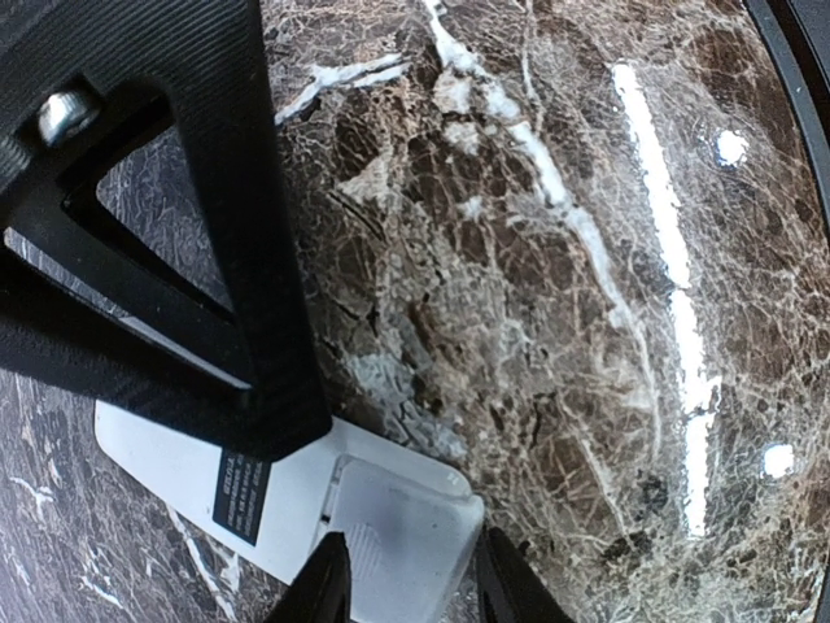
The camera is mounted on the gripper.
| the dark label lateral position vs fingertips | left 47 millimeters |
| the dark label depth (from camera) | 112 millimeters |
